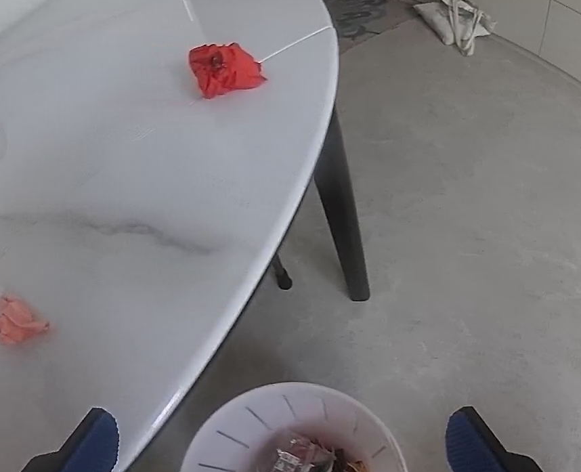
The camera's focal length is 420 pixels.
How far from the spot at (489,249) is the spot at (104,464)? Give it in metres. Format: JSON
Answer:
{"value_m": 1.129}
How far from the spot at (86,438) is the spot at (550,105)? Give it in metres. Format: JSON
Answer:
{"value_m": 1.721}
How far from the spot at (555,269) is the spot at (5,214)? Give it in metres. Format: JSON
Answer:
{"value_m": 1.200}
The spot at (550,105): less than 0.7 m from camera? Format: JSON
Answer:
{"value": false}
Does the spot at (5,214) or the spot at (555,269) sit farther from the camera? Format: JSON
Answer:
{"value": "spot at (555,269)"}
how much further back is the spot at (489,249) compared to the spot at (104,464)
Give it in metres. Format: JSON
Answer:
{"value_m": 0.962}
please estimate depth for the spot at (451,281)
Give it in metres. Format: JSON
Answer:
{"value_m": 1.020}
